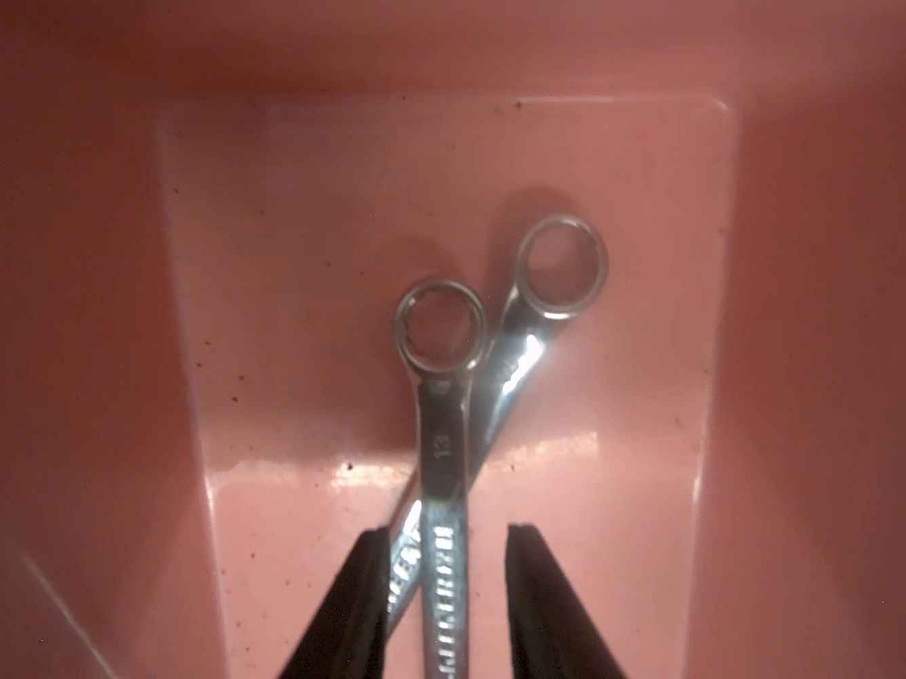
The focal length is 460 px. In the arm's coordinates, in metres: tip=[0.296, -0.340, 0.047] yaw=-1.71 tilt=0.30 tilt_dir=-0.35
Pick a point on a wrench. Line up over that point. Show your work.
Wrench: at (440, 428)
Going straight down, the gripper lands at: (450, 475)
Offset right in the picture ~ -0.003 m
Offset up in the picture ~ 0.012 m
Picture right, in the arm's axes = (cos(yaw), sin(yaw)) = (cos(-1.71), sin(-1.71)) = (-0.139, -0.990)
Picture up, in the arm's axes = (-sin(yaw), cos(yaw)) = (0.990, -0.139)
Move = offset right * picture right + offset up * picture up = -0.003 * (-0.139, -0.990) + 0.012 * (0.990, -0.139) = (0.012, 0.001) m
New position = tip + move = (0.296, -0.340) + (0.012, 0.001) = (0.308, -0.339) m
Length of the move = sqrt(0.012**2 + 0.001**2) = 0.012 m
Lined up before moving (within 0.02 m)? 0.012 < 0.02, so yes
